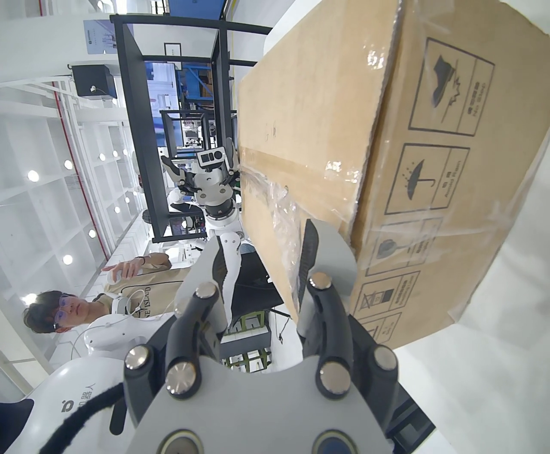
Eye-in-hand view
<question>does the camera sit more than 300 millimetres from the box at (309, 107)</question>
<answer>No.</answer>
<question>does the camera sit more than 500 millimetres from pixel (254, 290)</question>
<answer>Yes.</answer>
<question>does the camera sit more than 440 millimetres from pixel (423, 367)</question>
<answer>No.</answer>
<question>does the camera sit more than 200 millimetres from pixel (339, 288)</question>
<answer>No.</answer>
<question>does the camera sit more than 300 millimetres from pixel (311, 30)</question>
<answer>No.</answer>
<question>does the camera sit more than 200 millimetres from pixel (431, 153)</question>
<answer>No.</answer>
